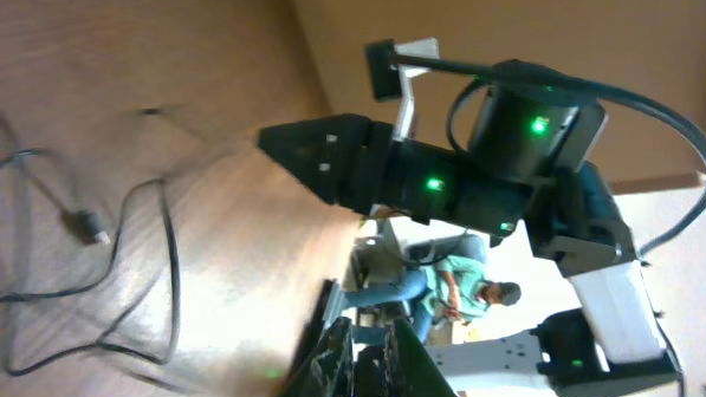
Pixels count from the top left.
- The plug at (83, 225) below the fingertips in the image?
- No.
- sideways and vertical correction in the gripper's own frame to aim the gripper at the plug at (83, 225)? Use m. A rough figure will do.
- The gripper should go 0.24 m left and 0.08 m down.
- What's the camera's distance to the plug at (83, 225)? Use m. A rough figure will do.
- Estimated at 0.31 m.
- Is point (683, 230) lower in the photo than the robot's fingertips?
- No.
